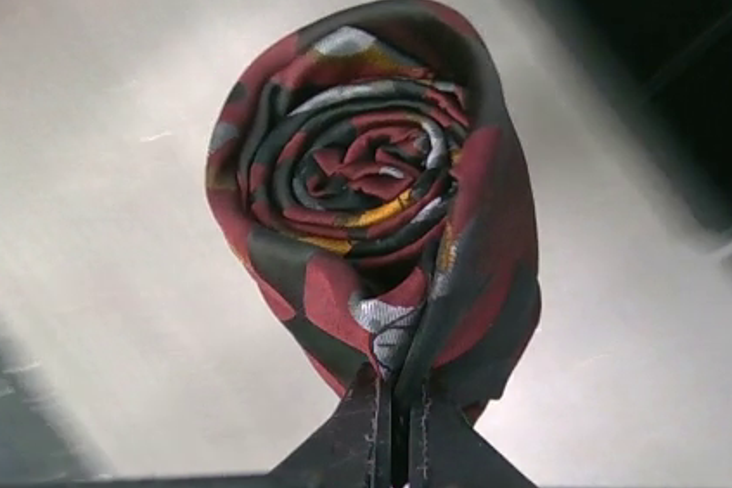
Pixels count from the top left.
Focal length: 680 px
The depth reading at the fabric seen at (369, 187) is 138 millimetres.
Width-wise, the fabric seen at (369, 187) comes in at 60 millimetres.
